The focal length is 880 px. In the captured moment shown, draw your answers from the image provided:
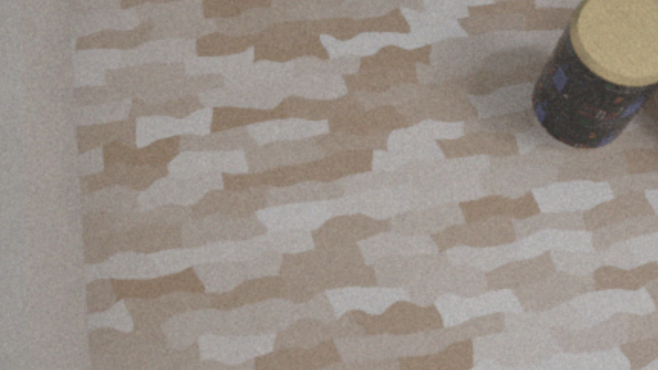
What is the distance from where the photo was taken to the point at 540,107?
0.64m

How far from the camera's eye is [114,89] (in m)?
0.65

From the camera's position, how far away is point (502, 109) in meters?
0.66

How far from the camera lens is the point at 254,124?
649 millimetres

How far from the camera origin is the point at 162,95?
2.146ft
